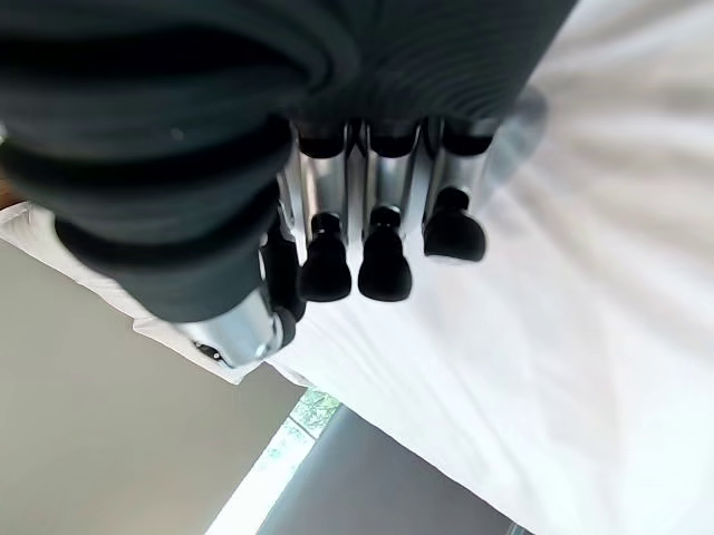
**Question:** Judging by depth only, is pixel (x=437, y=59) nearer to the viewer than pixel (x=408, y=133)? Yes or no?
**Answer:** Yes

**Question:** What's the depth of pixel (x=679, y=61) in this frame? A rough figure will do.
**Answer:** 72 mm

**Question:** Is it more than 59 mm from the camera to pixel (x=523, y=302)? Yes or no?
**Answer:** Yes

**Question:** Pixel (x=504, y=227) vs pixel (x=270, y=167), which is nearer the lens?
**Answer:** Pixel (x=270, y=167)

